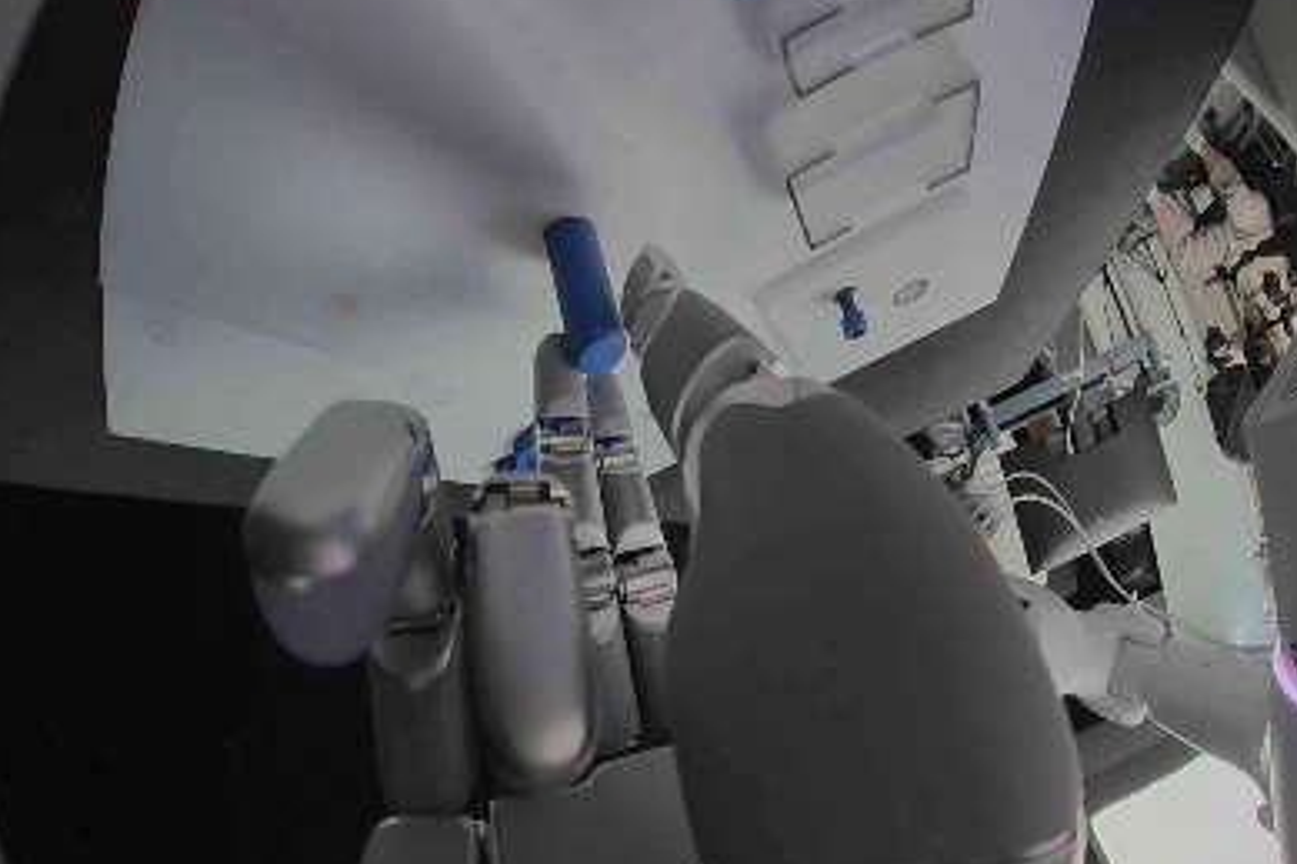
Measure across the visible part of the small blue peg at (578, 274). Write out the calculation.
Physical size ≈ 4.5 cm
Edge pixels: (564, 217), (603, 375)
Apparent size = √((603 - 564)² + (375 - 217)²) = 163 px
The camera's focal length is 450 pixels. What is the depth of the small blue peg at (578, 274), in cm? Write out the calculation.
Distance = focal length · physical size / apparent size = 450 · 4.5 / 163 = 12.4 cm
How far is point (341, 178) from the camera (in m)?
0.084
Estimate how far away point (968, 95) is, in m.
0.105
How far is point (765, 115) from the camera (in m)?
0.123
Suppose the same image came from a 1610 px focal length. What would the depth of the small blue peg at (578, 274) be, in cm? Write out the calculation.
Distance = focal length · physical size / apparent size = 1610 · 4.5 / 163 = 44.4 cm
